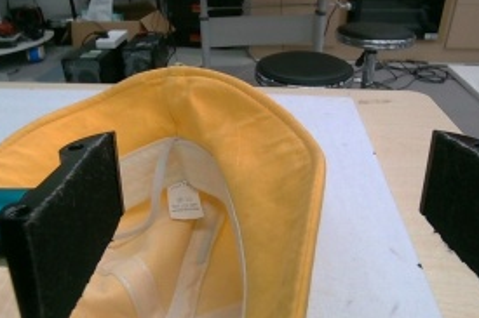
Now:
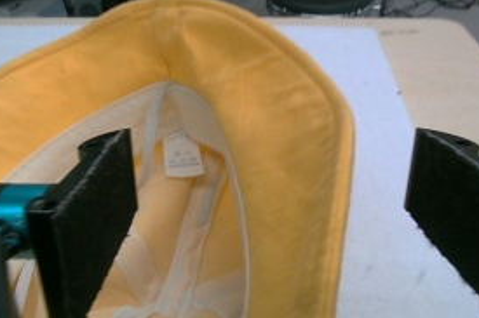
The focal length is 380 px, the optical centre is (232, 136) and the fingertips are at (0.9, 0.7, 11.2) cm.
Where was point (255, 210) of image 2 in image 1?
[251, 233]
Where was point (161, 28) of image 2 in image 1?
[171, 93]
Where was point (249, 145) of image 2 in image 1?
[245, 184]
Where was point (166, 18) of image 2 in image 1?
[176, 85]
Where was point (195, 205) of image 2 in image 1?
[195, 246]
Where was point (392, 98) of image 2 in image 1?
[368, 157]
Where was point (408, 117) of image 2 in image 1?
[382, 174]
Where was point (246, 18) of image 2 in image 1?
[242, 86]
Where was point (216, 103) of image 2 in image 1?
[217, 153]
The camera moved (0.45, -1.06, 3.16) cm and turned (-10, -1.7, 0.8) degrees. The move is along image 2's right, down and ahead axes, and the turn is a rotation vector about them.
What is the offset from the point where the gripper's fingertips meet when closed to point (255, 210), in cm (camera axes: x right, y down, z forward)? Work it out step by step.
Same point in image 1: (251, 233)
Lens distortion: small
With the camera's turn undone = (251, 233) rotated by (10, 1.7, -0.8) degrees = (263, 164)
Disparity in y = 164 - 210 = -46 px
Pixels from centre = 164 - 136 = 28 px
Depth = (focal length × move down - pixels from centre × move ahead) / disparity = (380 × (-1.06) - 28 × 3.16) / (-46) = (-402.8 - 88.48) / (-46) = -491.28 / (-46) = 10.7 cm
Right of the camera = (x - centre x) × depth / focal length = (255 - 232) × 10.7 / 380 = 0.6 cm
Down from the camera = (y - centre y) × depth / focal length = (210 - 136) × 10.7 / 380 = 2.1 cm
From the fingertips = (right, down, depth) - fingertips = (0.6, 2.1, 10.7) - (0.9, 0.7, 11.2) = (-0.3, 1.4, -0.5) cm
Would closing now pinch that exact spot? maybe
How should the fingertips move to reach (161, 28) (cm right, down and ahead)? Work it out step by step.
Same point in image 1: (171, 93)
Lens distortion: small, but the point shifts too little to triangulate reliably
Depth by eye ≈ 17.4 cm
Right of the camera = (x - centre x) × depth / focal length = (161 - 232) × 17.4 / 380 = -3.3 cm
Down from the camera = (y - centre y) × depth / focal length = (28 - 136) × 17.4 / 380 = -4.9 cm
From the fingertips = (right, down, depth) - fingertips = (-3.3, -4.9, 17.4) - (0.9, 0.7, 11.2) = (-4.2, -5.6, 6.2) cm
Would closing now pinch that exact spot? no
